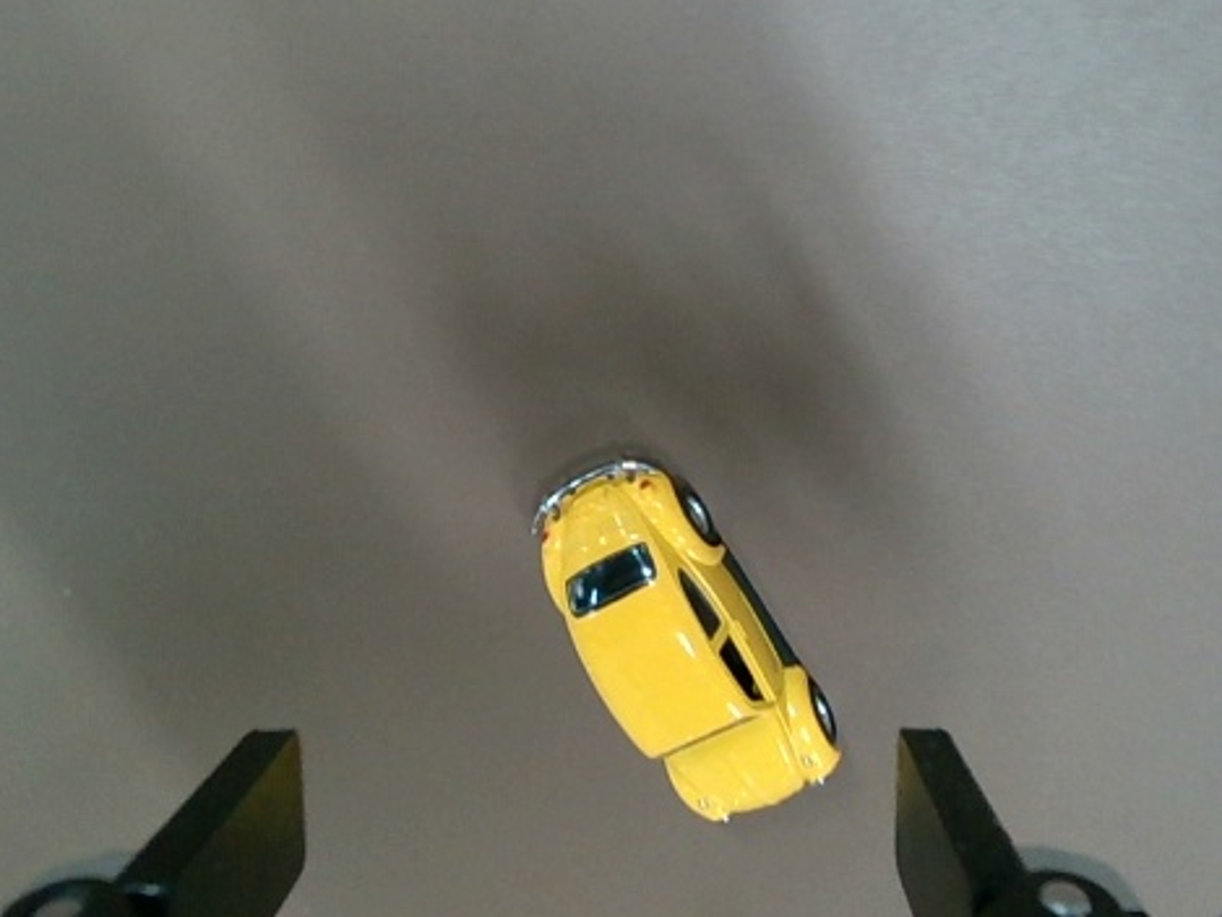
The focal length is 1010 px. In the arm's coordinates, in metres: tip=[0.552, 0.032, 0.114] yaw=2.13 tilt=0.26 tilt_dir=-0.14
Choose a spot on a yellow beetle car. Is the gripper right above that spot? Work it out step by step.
Yellow beetle car: pixel (686, 652)
Going straight down, the gripper lands at: (704, 463)
Offset right in the picture: about 0.000 m
Offset up in the picture: about -0.038 m
Picture right, in the arm's axes = (cos(yaw), sin(yaw)) = (cos(2.13), sin(2.13)) = (-0.531, 0.848)
Picture up, in the arm's axes = (-sin(yaw), cos(yaw)) = (-0.848, -0.531)
Move = offset right * picture right + offset up * picture up = 0.000 * (-0.531, 0.848) + (-0.038) * (-0.848, -0.531) = (0.032, 0.020) m
Target = tip + move = (0.552, 0.032) + (0.032, 0.020) = (0.584, 0.052) m
Length of the move = sqrt(0.032^2 + 0.020^2) = 0.038 m
Lined up (within 0.02 m)? 0.038 >= 0.02, so no
